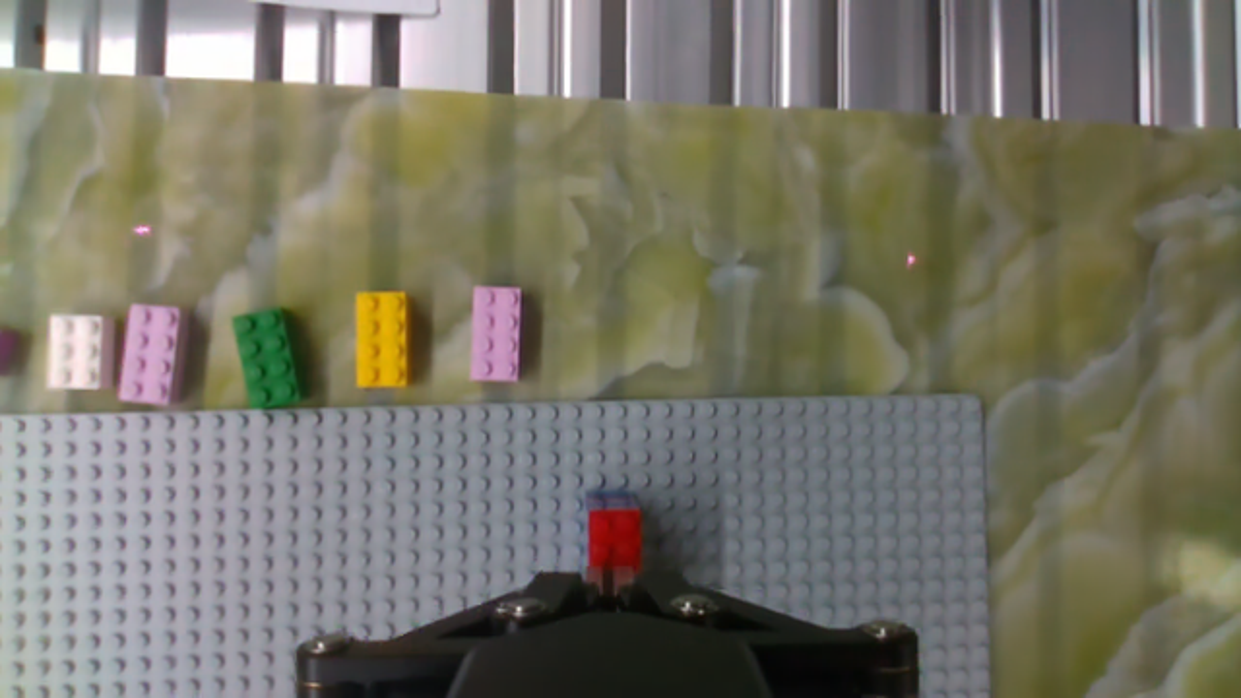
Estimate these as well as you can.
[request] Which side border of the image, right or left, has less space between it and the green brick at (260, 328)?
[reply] Left
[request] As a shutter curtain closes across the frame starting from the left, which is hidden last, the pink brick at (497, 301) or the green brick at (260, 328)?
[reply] The pink brick
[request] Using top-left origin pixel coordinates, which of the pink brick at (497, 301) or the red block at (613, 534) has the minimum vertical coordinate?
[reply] The pink brick
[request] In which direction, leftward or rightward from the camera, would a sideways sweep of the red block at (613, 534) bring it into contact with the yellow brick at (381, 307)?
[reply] Leftward
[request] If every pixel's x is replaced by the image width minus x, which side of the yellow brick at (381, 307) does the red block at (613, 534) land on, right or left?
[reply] Left
